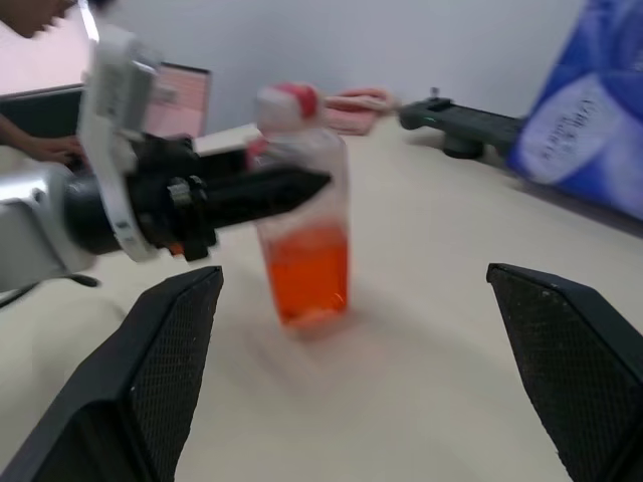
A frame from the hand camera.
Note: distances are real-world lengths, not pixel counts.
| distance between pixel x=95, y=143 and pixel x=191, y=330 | 14.0 cm. |
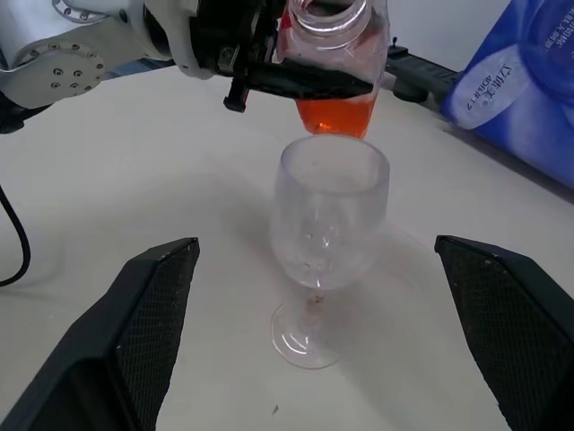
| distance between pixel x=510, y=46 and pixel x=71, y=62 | 51.0 cm. |
